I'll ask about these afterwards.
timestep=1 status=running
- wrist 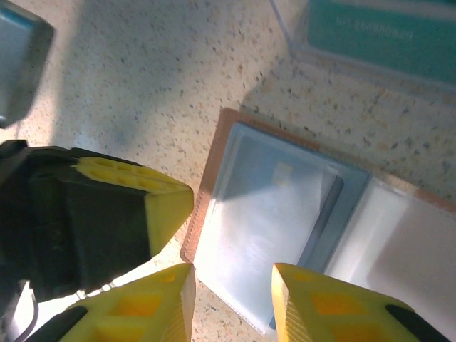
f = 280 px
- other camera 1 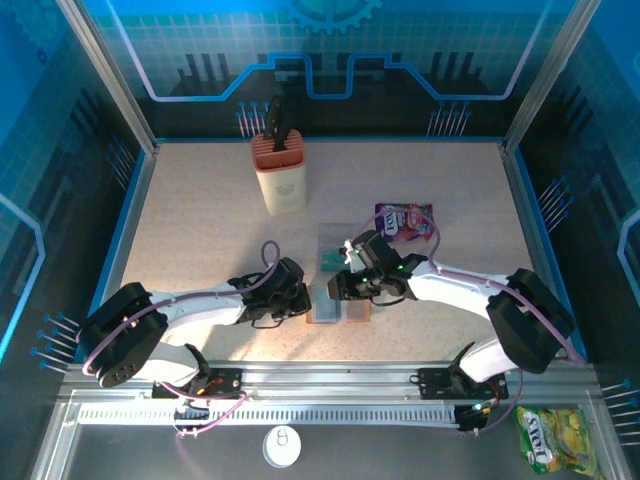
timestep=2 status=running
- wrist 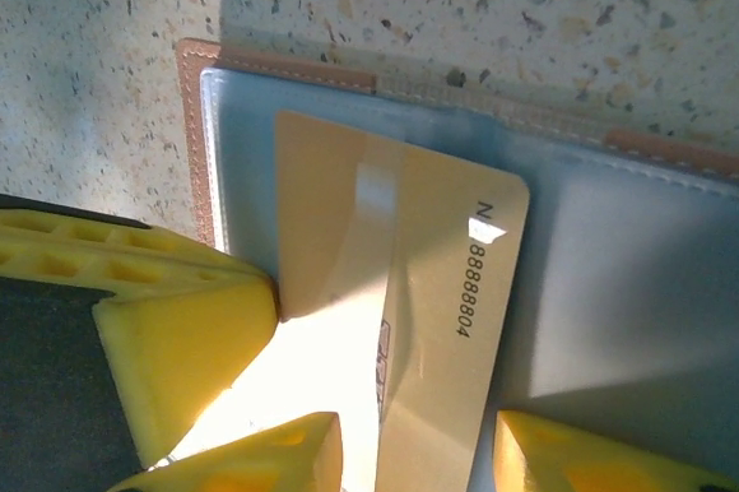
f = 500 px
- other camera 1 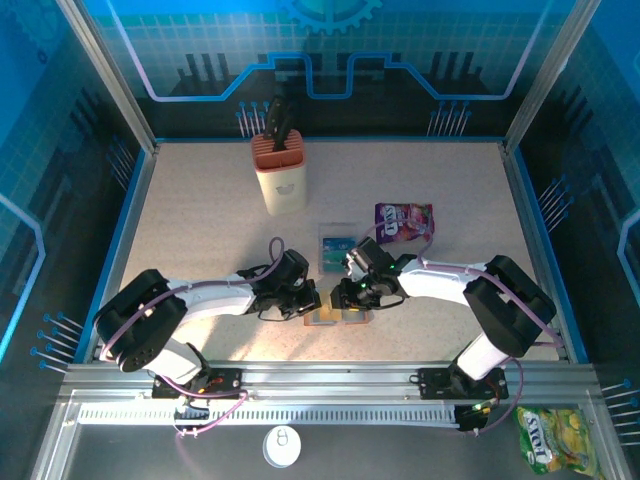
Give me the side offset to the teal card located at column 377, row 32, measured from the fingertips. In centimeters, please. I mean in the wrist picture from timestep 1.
I'd say 5.1 cm right.
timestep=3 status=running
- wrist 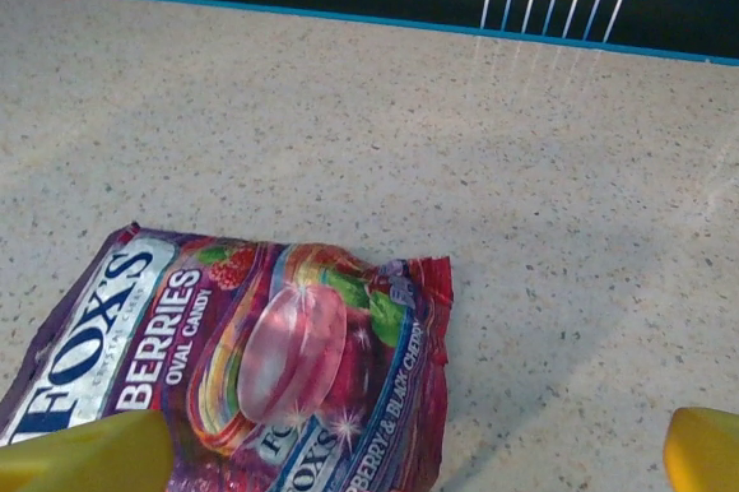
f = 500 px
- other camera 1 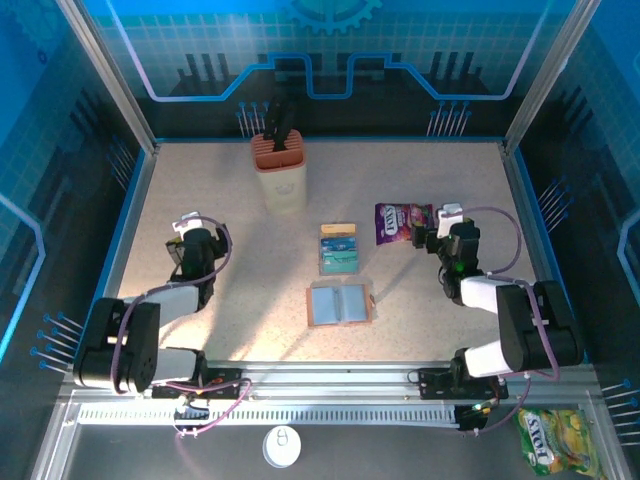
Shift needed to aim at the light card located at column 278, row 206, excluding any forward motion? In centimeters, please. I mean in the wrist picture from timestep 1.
2.1 cm right and 0.1 cm up in the tool frame.
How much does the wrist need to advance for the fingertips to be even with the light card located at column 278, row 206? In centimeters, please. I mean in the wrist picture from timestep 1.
Around 4.2 cm forward.
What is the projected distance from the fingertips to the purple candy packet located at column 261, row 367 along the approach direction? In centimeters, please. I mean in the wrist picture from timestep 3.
About 5.8 cm, forward only.
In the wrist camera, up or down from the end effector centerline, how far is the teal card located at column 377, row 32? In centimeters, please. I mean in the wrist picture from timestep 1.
You need 7.4 cm up.
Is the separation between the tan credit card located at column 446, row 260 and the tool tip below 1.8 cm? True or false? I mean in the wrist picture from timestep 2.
false
